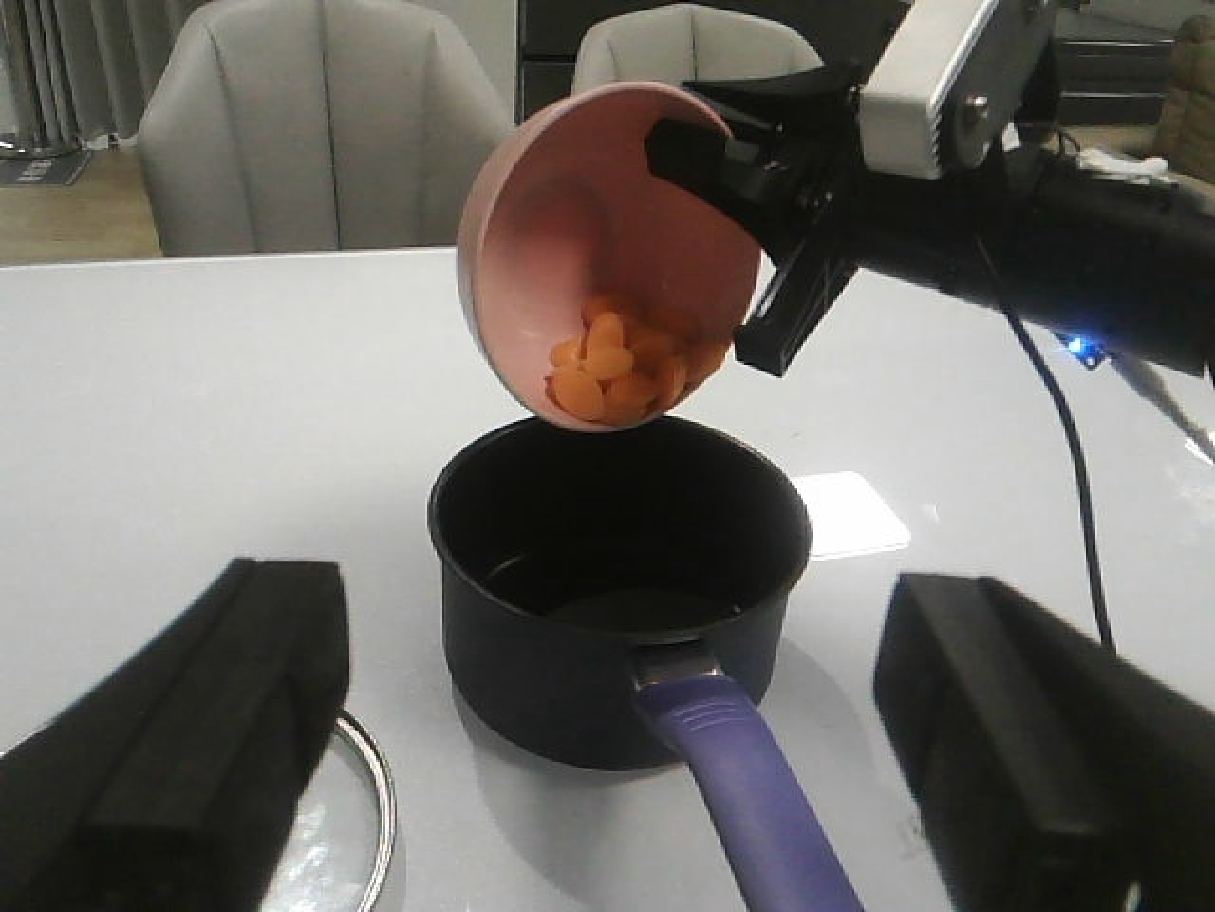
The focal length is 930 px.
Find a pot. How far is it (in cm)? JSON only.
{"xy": [621, 569], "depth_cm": 50.4}
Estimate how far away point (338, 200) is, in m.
1.319
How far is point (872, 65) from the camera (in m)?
0.295
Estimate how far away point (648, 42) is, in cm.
134.3
